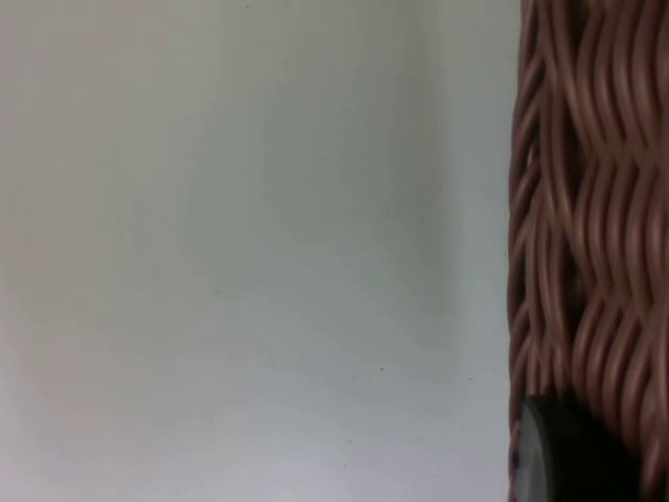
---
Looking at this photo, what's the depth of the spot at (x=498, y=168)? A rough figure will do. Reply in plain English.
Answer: From where the picture was taken, the spot at (x=498, y=168) is about 14 inches away.
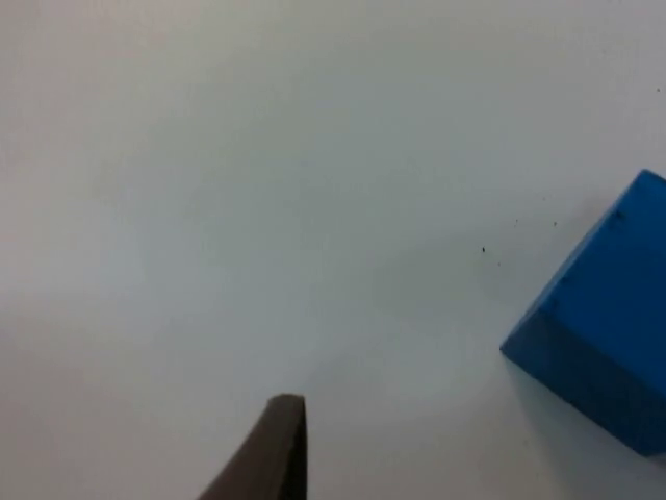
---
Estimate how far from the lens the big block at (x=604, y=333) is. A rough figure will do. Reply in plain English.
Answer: The estimated depth of the big block at (x=604, y=333) from the camera is 6 inches.
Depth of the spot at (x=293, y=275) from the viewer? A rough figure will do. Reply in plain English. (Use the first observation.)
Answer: Relative to the camera, the spot at (x=293, y=275) sits at a depth of 12 inches.
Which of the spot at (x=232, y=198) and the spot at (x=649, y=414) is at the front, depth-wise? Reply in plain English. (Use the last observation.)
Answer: The nearer to the camera, of the spot at (x=232, y=198) and the spot at (x=649, y=414), is the spot at (x=649, y=414).
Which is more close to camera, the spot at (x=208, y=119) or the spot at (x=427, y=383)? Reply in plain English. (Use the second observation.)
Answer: Checking the spot at (x=208, y=119) against the spot at (x=427, y=383), the one with less depth is the spot at (x=427, y=383).
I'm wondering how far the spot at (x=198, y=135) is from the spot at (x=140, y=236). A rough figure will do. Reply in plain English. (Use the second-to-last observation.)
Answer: The direct distance between the spot at (x=140, y=236) and the spot at (x=198, y=135) works out to 2 inches.
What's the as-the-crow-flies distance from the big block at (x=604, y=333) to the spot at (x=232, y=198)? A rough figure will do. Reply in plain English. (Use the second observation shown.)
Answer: Between the big block at (x=604, y=333) and the spot at (x=232, y=198), the distance is 5 inches.
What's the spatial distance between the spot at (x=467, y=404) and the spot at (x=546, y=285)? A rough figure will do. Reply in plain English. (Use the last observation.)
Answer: Going straight from the spot at (x=467, y=404) to the spot at (x=546, y=285) covers 2 inches.
